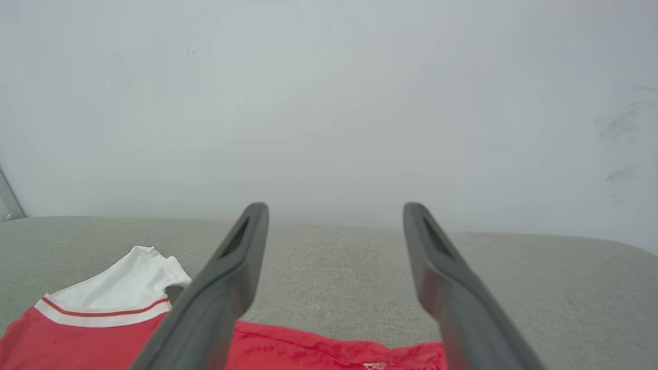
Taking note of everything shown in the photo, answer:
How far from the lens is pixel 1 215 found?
34.84 inches

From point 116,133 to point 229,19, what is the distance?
1.234ft

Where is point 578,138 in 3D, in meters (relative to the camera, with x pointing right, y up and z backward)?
(0.414, 0.077, -0.556)

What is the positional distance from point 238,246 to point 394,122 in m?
0.553

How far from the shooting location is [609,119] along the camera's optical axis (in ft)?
1.753

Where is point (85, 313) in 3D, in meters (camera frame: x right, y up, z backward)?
(-0.262, -0.138, -0.356)

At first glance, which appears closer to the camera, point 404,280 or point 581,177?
point 404,280

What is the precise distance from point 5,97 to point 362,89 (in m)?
0.837

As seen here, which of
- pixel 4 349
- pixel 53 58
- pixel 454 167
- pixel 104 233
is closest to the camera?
pixel 4 349

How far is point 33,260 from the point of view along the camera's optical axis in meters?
0.468

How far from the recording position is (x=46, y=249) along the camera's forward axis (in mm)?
496

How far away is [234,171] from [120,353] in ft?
1.497

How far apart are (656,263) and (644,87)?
0.903 feet

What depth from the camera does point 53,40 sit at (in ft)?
2.253

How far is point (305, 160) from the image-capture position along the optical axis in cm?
67.5

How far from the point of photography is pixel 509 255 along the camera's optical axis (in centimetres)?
41.8

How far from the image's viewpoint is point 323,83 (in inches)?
23.90

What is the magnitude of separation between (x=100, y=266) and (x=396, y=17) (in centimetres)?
56.2

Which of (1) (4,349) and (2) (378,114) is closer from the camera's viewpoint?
(1) (4,349)

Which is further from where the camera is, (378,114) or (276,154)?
(276,154)

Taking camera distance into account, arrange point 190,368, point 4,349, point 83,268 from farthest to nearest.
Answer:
point 83,268 > point 4,349 > point 190,368

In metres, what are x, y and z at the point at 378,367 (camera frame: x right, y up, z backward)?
(0.039, -0.146, -0.266)

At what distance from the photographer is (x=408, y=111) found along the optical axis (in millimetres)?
595
